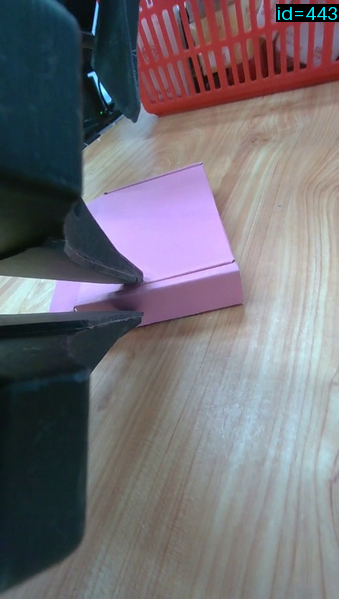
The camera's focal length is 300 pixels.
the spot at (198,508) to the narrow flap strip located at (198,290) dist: 85 mm
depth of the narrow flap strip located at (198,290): 143 mm
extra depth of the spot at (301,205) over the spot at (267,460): 95 mm
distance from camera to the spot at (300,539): 86 mm
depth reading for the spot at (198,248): 151 mm
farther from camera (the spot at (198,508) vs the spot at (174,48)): the spot at (174,48)
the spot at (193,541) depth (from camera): 92 mm
